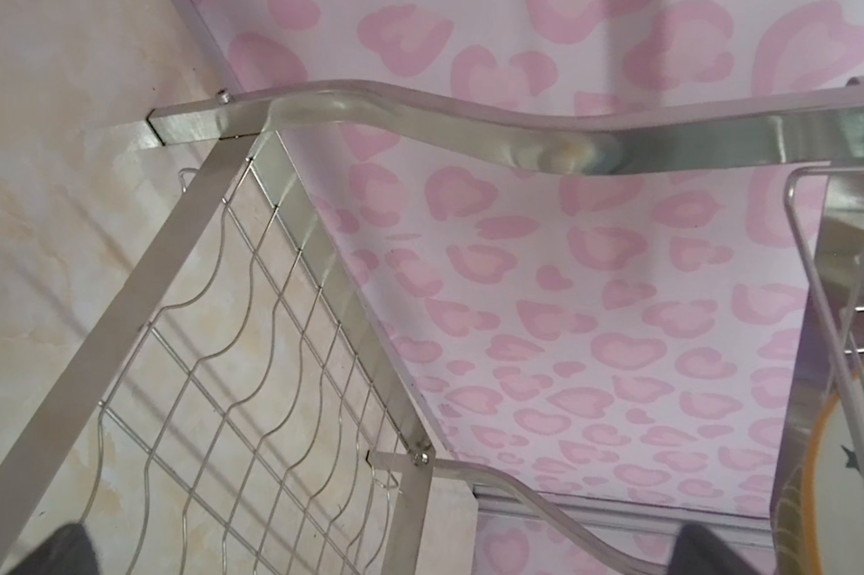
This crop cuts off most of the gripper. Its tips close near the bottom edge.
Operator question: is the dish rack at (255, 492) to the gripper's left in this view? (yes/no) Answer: yes
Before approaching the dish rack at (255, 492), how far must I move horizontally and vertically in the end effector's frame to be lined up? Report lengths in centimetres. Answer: left by 8.6 cm; down by 25.3 cm
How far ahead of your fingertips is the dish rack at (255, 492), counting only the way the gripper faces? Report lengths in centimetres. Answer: 22.3 cm
